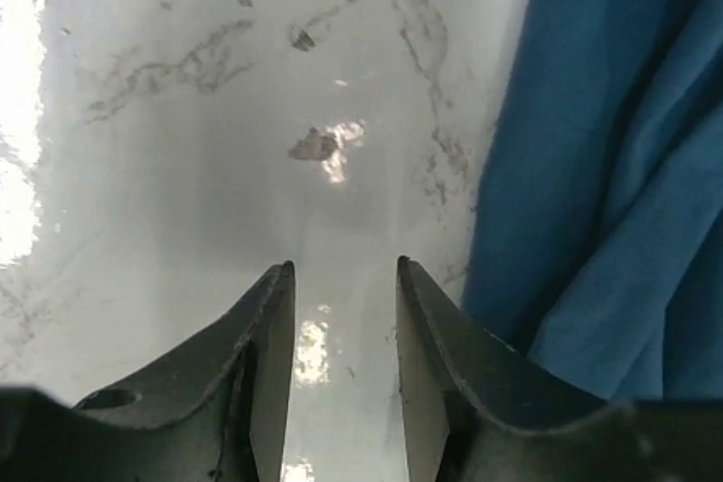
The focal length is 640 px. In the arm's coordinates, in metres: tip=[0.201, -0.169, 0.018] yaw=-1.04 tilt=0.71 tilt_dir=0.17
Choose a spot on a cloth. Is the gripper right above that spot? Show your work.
Cloth: at (668, 246)
Spot straight below the gripper: (330, 265)
Gap right in the image ~ 0.084 m
Gap up in the image ~ 0.003 m
Image right, in the arm's axes = (cos(yaw), sin(yaw)) = (cos(-1.04), sin(-1.04)) = (0.506, -0.862)
Image up, in the arm's axes = (-sin(yaw), cos(yaw)) = (0.862, 0.506)
Move = gap right * image right + gap up * image up = 0.084 * (0.506, -0.862) + 0.003 * (0.862, 0.506) = (0.045, -0.071) m
New position = tip + move = (0.201, -0.169) + (0.045, -0.071) = (0.246, -0.240) m
Length of the move = sqrt(0.045**2 + (-0.071)**2) = 0.084 m
Lined up (within 0.02 m)? 0.084 >= 0.02, so no
